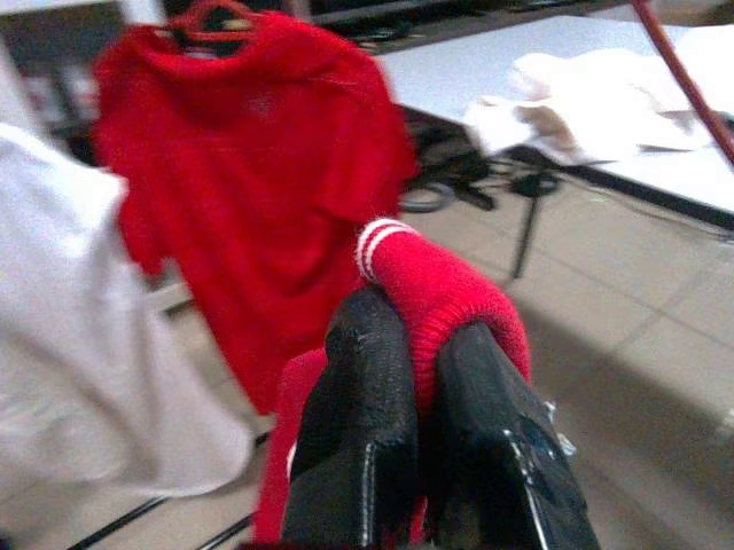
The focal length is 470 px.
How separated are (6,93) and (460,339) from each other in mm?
1103

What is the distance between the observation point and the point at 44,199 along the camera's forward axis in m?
0.400

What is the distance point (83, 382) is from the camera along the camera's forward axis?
20.83 inches

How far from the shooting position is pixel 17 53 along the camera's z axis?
856mm

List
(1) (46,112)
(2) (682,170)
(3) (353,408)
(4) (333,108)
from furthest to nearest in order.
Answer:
(1) (46,112) > (4) (333,108) > (2) (682,170) > (3) (353,408)

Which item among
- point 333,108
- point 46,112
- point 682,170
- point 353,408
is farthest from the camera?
point 46,112

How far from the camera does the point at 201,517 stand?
85.3 cm

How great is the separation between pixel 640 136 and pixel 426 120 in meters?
0.230

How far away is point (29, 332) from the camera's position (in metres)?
0.476

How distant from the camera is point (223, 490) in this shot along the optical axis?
892 mm

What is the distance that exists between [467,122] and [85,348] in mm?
480

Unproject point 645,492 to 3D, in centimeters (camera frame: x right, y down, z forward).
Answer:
(51.1, 40.0, 86.3)

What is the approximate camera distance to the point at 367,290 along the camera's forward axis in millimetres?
83

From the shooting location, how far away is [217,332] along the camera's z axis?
2.591 feet

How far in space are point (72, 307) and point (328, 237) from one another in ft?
1.017

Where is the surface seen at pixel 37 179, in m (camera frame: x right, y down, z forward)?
(-0.283, -0.084, 0.393)

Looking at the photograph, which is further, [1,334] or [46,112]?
[46,112]

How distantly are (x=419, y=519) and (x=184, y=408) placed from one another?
23.88 inches

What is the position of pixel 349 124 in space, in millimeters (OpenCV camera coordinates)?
(-24, -176, 535)

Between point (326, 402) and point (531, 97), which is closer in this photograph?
point (326, 402)

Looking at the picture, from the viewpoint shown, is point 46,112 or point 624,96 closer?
point 624,96

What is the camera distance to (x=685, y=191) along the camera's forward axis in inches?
14.28

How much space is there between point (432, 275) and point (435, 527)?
0.038 m
